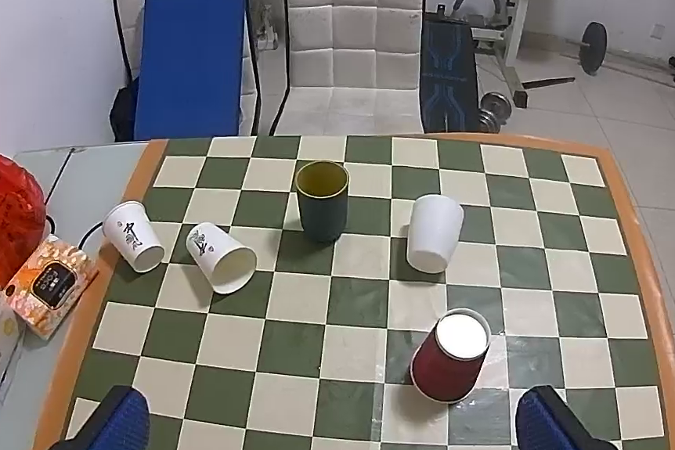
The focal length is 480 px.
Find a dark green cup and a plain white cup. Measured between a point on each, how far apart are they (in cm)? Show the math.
Dark green cup: pixel (321, 201), depth ≈ 62.3 cm
Plain white cup: pixel (434, 232), depth ≈ 63.2 cm
Difference across the image ≈ 15.7 cm
Depth difference = 63.2 - 62.3 = 0.9 cm
Straight-line distance = √(difference across the image² + depth difference²) = √(15.7² + 0.9²) = 15.7 cm
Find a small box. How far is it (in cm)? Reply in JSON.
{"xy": [51, 286], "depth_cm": 60.5}
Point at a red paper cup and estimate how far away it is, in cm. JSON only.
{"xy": [450, 356], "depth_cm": 48.6}
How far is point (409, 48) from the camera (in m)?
1.321
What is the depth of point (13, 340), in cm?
58.8
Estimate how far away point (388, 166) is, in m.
0.797
